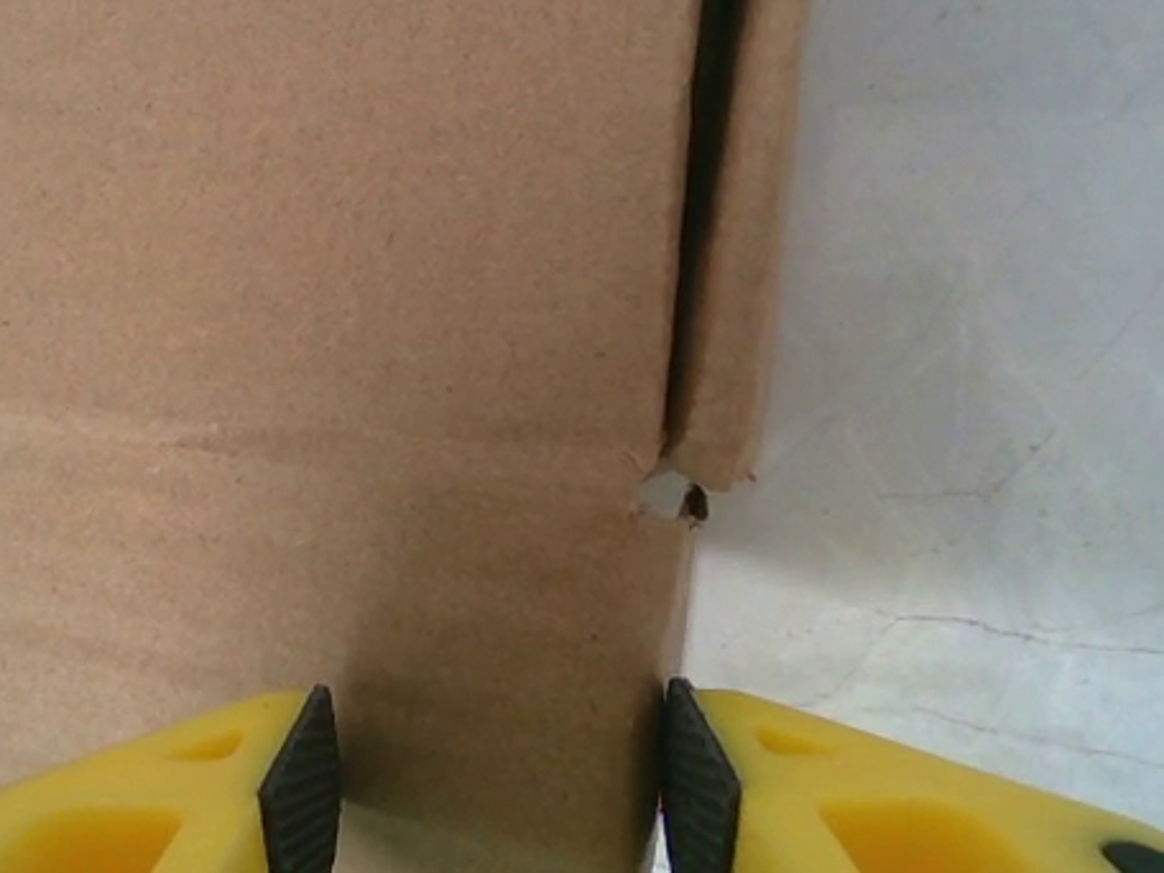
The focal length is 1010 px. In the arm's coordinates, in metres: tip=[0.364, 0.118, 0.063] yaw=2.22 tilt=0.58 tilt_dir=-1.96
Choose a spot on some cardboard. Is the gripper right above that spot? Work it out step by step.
Cardboard: at (182, 220)
Where the gripper would land: (524, 714)
Offset right in the image ≈ -0.047 m
Offset up in the image ≈ 0.055 m
Image right, in the arm's axes = (cos(yaw), sin(yaw)) = (cos(2.22), sin(2.22)) = (-0.605, 0.797)
Image up, in the arm's axes = (-sin(yaw), cos(yaw)) = (-0.797, -0.605)
Move = offset right × image right + offset up × image up = -0.047 × (-0.605, 0.797) + 0.055 × (-0.797, -0.605) = (-0.015, -0.071) m
Goal = tip + move = (0.364, 0.118) + (-0.015, -0.071) = (0.349, 0.047) m
Length of the move = √((-0.015)² + (-0.071)²) = 0.073 m
Lined up (within 0.02 m)? 0.073 ≥ 0.02, so no
